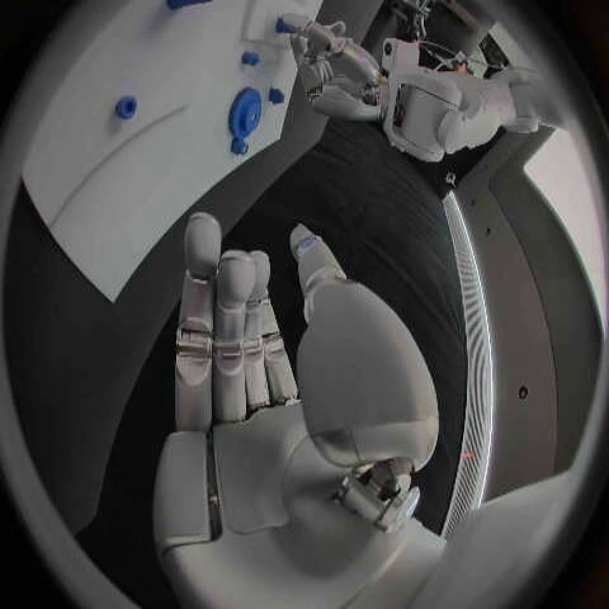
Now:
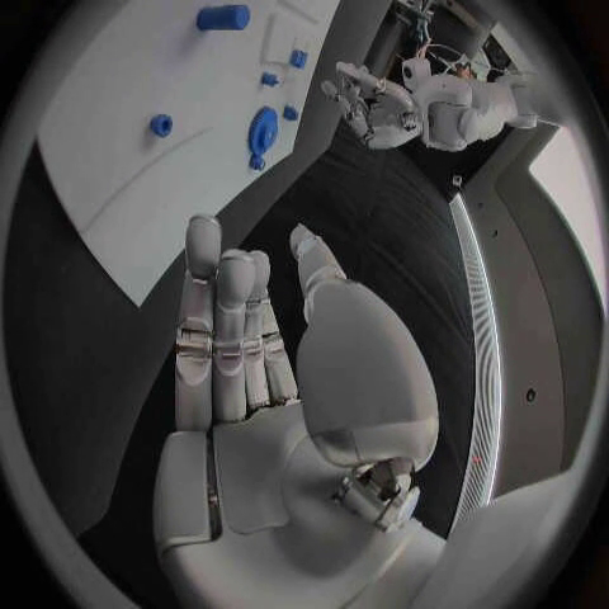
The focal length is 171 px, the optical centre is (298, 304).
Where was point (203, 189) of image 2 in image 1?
[178, 175]
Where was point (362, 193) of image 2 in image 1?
[355, 189]
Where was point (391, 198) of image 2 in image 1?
[384, 195]
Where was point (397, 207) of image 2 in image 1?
[391, 204]
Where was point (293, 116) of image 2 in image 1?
[279, 98]
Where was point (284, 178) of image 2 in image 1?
[272, 168]
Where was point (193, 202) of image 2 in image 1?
[167, 188]
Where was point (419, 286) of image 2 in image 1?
[412, 283]
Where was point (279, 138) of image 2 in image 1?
[264, 123]
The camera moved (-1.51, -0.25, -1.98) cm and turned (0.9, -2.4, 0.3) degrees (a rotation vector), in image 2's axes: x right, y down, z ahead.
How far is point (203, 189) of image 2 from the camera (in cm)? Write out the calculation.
Same point in image 1: (178, 175)
Lens distortion: too large to triangulate
Depth by eye ~ 17.0 cm
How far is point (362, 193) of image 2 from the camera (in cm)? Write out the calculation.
Same point in image 1: (355, 189)
Lens distortion: too large to triangulate
Depth by eye ~ 115.6 cm
